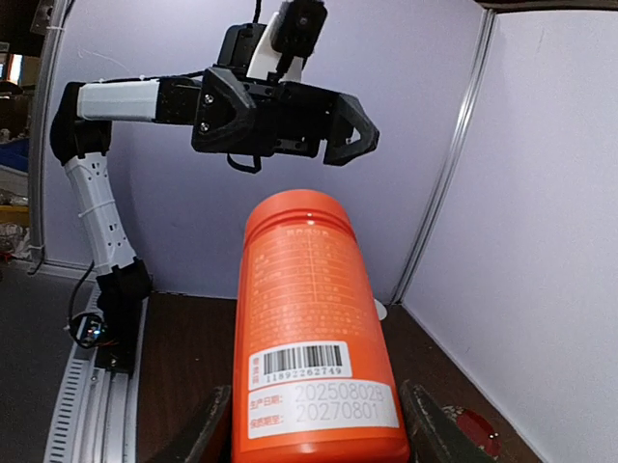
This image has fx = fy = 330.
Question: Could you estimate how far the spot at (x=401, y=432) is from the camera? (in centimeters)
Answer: roughly 7 cm

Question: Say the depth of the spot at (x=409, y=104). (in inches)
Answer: roughly 31 in

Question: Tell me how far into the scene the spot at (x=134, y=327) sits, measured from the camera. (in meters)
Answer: roughly 0.52 m

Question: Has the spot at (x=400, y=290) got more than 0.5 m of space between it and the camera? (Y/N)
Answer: Y

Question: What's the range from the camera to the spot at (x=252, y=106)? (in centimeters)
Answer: roughly 20 cm

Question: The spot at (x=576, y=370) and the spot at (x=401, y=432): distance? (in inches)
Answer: roughly 27 in

